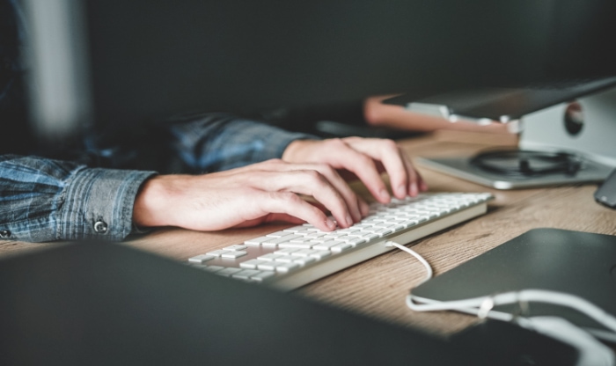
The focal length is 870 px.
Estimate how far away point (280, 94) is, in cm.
75.2
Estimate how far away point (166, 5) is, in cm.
62.6
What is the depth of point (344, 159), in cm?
95.5
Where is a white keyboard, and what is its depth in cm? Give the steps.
Pixel: (339, 245)
Edge pixels: (191, 264), (489, 198)
Size in pixels = sqrt((489 - 191)^2 + (264 - 198)^2) = 305 px
Actual size ≈ 26.0 cm
Depth = focal length * actual size / size in pixels = 870 * 26.0 / 305 = 74.2 cm
